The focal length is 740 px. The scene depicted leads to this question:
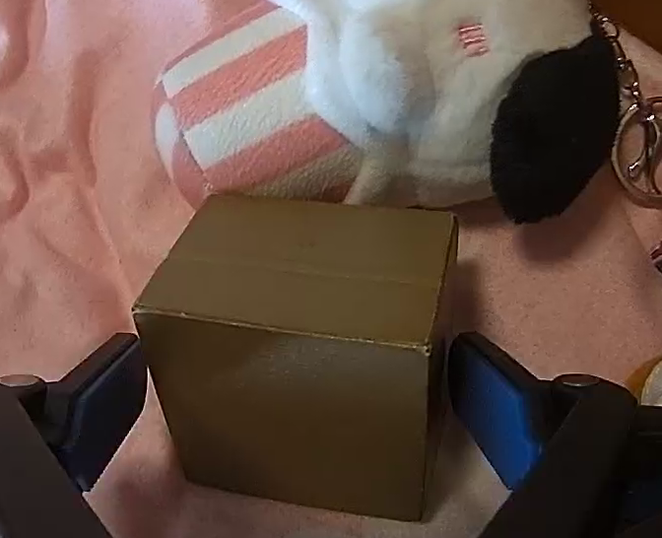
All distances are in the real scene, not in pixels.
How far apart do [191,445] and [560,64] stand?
11.2 centimetres

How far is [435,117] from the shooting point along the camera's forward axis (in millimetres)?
151

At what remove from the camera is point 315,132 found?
0.156 metres

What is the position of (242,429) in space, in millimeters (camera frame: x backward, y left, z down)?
(-141, 17, 32)

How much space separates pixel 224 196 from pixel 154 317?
40 millimetres

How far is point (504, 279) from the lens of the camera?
0.177 meters

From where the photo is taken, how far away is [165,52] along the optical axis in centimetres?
20.7

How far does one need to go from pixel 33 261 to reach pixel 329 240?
4.42 inches

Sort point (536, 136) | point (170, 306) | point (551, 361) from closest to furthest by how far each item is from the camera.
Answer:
point (170, 306), point (536, 136), point (551, 361)

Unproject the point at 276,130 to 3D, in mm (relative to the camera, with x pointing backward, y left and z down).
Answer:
(-157, 12, -30)

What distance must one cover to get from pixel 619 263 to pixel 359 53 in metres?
0.086

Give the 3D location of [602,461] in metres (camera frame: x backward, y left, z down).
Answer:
(-0.081, -0.032, 0.023)

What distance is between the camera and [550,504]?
0.073 metres

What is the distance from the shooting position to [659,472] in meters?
0.087

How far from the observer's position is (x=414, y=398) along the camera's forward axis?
125 millimetres

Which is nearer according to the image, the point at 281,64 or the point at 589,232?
the point at 281,64

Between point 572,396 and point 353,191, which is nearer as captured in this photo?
point 572,396

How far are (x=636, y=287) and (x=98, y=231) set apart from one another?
15.3cm

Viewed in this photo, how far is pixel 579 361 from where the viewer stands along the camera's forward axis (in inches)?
6.65

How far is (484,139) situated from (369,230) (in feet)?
0.109

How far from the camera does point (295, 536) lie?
15.4cm

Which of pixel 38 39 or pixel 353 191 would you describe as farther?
pixel 38 39

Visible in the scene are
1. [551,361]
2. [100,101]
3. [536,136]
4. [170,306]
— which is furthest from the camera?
[100,101]
